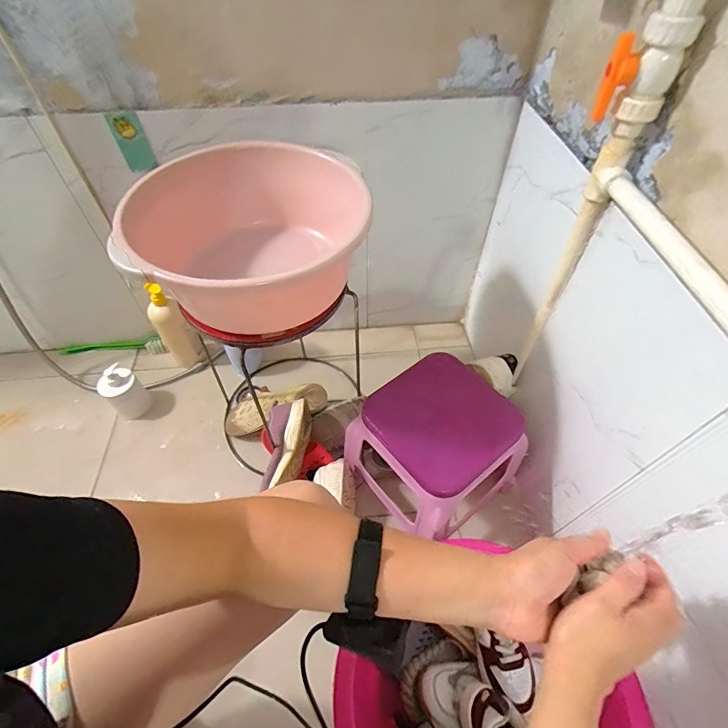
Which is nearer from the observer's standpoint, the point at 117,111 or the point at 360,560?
the point at 360,560

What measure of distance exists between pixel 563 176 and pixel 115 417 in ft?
3.717

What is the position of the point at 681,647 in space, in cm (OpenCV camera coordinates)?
(37.5, 33.4, 47.8)

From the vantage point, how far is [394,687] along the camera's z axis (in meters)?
0.646

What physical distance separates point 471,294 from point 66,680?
3.439 feet

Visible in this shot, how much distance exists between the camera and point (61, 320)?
1032 millimetres

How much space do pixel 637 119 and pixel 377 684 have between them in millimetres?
866

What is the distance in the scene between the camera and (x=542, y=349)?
766 millimetres

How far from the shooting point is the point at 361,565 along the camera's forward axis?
1.103 feet

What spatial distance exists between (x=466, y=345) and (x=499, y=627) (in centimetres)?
89.2

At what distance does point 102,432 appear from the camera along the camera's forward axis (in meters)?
0.981

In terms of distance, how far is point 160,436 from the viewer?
0.978 metres

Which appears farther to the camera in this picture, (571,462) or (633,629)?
(571,462)

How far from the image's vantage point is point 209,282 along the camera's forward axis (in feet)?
1.544

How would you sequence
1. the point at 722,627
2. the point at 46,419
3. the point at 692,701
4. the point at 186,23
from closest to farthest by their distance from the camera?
the point at 722,627, the point at 692,701, the point at 186,23, the point at 46,419

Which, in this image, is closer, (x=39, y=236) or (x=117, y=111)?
(x=117, y=111)

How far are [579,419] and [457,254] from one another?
1.717 ft

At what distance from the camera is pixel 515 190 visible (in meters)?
0.811

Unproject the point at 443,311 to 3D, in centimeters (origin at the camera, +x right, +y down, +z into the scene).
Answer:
(22.9, -15.1, 116.0)

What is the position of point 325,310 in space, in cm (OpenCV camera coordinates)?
(-5.9, -8.3, 62.2)

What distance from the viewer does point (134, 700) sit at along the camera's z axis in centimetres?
36.4

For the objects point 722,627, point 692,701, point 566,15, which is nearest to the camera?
point 722,627

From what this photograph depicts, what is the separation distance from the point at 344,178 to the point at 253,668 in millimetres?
808
